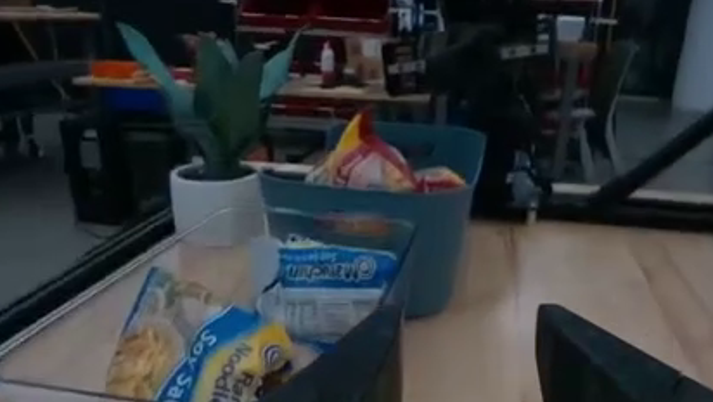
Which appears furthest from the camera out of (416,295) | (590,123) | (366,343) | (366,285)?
(590,123)

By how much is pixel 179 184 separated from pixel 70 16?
3.886 m

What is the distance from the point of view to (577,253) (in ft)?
1.963

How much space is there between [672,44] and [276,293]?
4721 mm

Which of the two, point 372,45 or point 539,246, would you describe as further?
point 372,45

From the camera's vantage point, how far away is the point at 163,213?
658 millimetres

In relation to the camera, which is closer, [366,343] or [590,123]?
[366,343]

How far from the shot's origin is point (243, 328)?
29.6 centimetres

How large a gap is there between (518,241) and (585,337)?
0.570 meters

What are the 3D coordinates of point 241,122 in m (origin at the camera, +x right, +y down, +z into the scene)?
(-0.115, -0.079, 0.597)

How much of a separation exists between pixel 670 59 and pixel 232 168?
4.515m

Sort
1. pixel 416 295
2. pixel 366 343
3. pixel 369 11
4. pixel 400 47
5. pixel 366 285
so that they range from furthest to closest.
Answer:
pixel 369 11, pixel 400 47, pixel 416 295, pixel 366 285, pixel 366 343

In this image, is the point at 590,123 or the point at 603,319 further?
the point at 590,123

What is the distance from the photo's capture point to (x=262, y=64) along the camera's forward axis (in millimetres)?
550

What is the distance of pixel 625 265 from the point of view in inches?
22.37

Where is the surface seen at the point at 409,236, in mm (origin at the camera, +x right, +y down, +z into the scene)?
(40, 26, 411)

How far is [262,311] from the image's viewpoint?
390 mm

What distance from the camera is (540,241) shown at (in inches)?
24.87

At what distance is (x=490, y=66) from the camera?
0.533 m

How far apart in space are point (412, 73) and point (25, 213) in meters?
3.187

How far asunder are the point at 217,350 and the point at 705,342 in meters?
0.387

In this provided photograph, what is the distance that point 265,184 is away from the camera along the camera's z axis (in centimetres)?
46.6

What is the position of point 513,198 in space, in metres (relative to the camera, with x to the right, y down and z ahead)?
(0.199, -0.003, 0.693)
